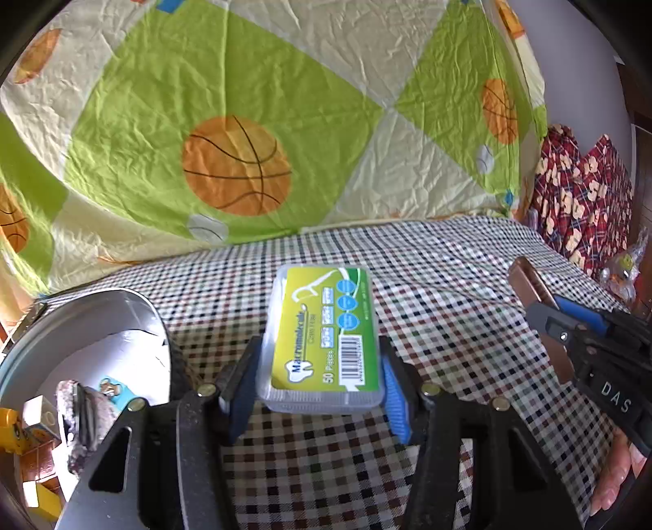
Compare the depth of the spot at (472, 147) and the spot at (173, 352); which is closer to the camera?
the spot at (173, 352)
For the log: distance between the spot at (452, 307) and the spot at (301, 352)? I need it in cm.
~20.2 centimeters
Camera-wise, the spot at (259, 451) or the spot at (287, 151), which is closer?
the spot at (259, 451)
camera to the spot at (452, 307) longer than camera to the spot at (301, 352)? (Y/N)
Y
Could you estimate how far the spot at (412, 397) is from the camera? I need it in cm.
~7.3 centimeters
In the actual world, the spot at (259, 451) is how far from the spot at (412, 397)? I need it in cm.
~11.6 centimeters
